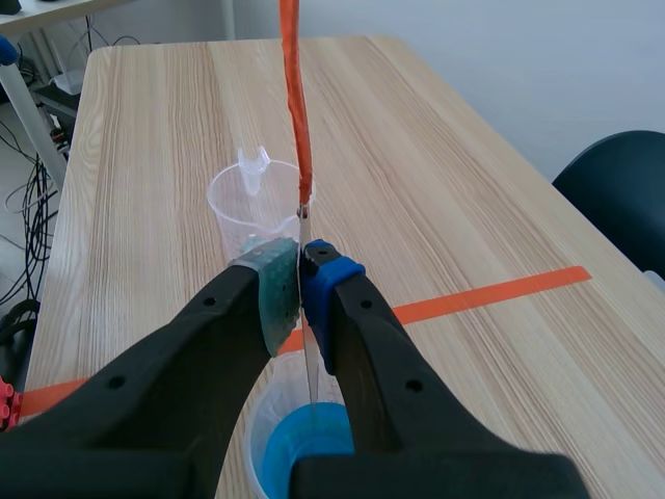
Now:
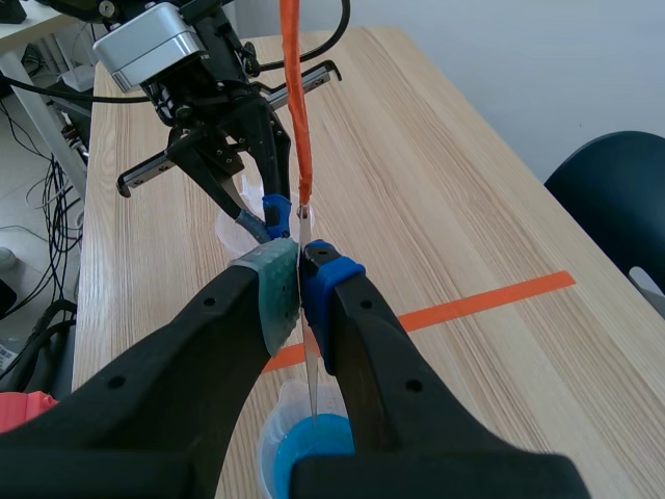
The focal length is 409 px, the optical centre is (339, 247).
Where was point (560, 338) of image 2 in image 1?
[580, 333]
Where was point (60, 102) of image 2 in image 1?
[50, 104]
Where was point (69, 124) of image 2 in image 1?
[57, 127]
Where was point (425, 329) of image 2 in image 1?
[434, 319]
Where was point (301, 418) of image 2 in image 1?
[297, 406]
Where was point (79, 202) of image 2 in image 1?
hidden
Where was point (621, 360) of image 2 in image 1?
[648, 357]
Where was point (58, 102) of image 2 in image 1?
[48, 104]
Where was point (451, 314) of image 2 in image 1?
[461, 305]
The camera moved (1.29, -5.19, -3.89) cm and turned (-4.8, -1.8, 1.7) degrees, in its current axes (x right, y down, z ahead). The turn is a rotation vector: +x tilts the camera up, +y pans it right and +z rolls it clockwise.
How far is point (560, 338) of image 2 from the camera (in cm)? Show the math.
Same point in image 1: (580, 333)
Lens distortion: small
With the camera's turn undone = (580, 333) rotated by (4.8, 1.8, -1.7) degrees = (596, 292)
Disparity in y = 292 - 338 = -46 px
Pixels from centre = 292 - 247 = 45 px
Depth = (focal length * move down - pixels from centre * move ahead) / disparity = (409 * (-5.19) - 45 * (-3.89)) / (-46) = (-2122.71 - (-175.05)) / (-46) = -1947.66 / (-46) = 42.3 cm
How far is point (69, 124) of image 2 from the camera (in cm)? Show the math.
Same point in image 1: (57, 127)
Lens distortion: small
With the camera's turn undone = (57, 127) rotated by (4.8, 1.8, -1.7) degrees = (64, 100)
Disparity in y = 100 - 124 = -24 px
Pixels from centre = 100 - 247 = -147 px
Depth = (focal length * move down - pixels from centre * move ahead) / disparity = (409 * (-5.19) - (-147) * (-3.89)) / (-24) = (-2122.71 - 571.83) / (-24) = -2694.54 / (-24) = 112.3 cm
